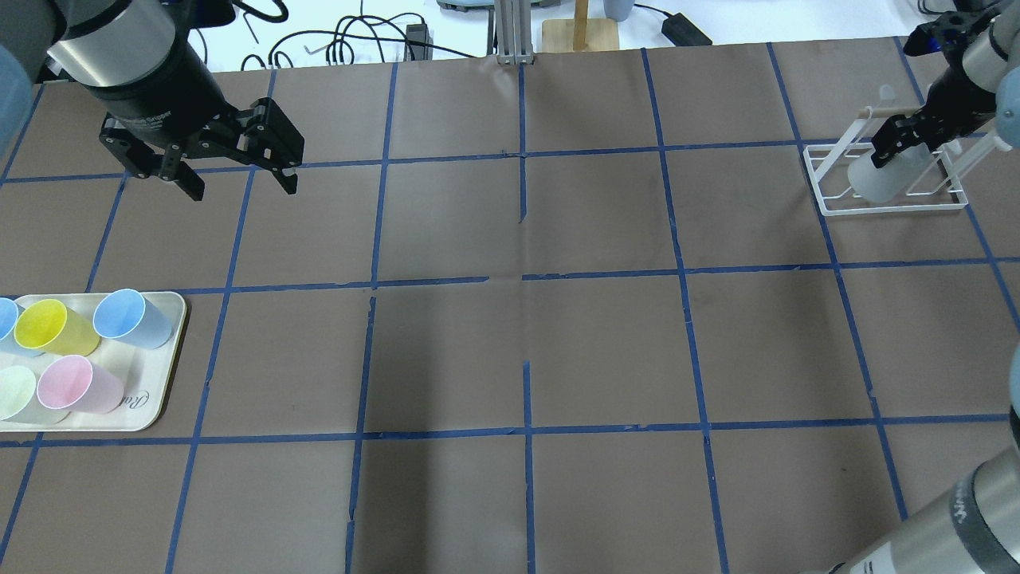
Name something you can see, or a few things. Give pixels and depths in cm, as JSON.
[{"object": "yellow plastic cup", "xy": [45, 324], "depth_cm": 84.3}, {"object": "aluminium frame post", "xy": [513, 17], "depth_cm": 97.2}, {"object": "pale green plastic cup", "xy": [18, 395], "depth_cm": 80.1}, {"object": "wooden mug tree stand", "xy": [580, 33], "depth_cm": 114.2}, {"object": "white serving tray", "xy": [145, 376], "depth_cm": 84.3}, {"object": "pink plastic cup", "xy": [72, 383], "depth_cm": 81.0}]
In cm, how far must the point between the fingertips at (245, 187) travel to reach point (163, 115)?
14.5
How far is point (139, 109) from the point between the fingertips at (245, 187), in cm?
15.6
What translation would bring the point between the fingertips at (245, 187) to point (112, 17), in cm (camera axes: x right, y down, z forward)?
1.9, -6.5, -20.6
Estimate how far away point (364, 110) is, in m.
1.043
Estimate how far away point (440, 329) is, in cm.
85.8
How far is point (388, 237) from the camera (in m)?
0.931
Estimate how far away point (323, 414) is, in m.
0.808
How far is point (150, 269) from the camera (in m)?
0.932
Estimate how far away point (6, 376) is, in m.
0.791
